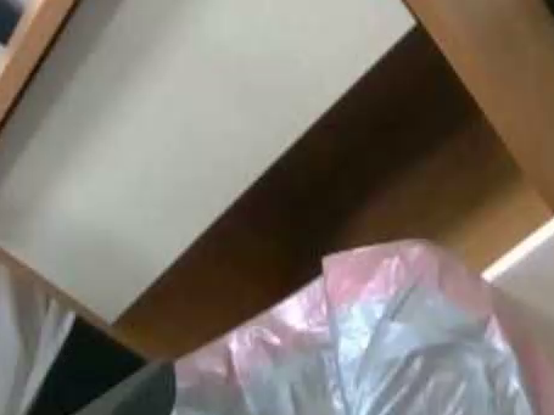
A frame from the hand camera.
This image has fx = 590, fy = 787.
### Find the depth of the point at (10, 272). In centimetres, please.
approximately 60.4 cm

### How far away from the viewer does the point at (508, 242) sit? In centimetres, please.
approximately 52.0 cm

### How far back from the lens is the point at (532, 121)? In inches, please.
approximately 18.0 in

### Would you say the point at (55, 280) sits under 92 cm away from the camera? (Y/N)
Y

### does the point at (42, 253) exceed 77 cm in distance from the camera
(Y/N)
N

